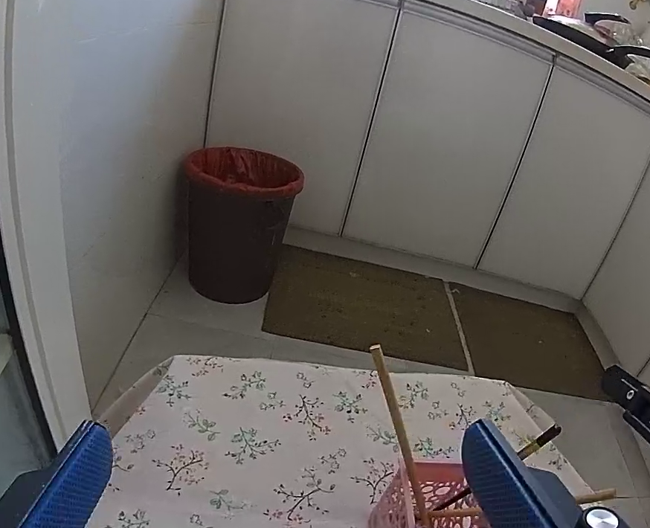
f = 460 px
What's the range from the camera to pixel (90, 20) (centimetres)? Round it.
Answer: 44cm
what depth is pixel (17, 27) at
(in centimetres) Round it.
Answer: 18cm
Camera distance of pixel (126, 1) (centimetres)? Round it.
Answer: 51cm
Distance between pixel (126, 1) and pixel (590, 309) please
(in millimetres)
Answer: 1420mm
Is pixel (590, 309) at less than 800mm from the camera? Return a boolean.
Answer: False
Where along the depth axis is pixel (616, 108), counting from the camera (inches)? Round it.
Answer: 39in
